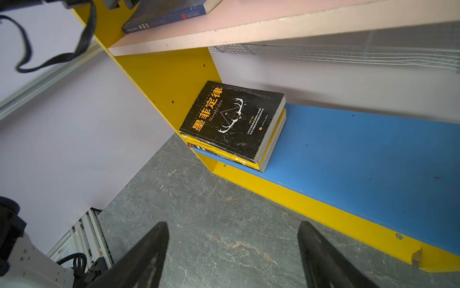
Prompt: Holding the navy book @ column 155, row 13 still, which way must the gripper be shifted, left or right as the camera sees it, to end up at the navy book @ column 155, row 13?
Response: left

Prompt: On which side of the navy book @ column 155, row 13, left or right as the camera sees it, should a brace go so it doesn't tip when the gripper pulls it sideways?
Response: right

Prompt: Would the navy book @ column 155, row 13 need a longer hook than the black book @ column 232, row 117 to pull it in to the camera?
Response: no

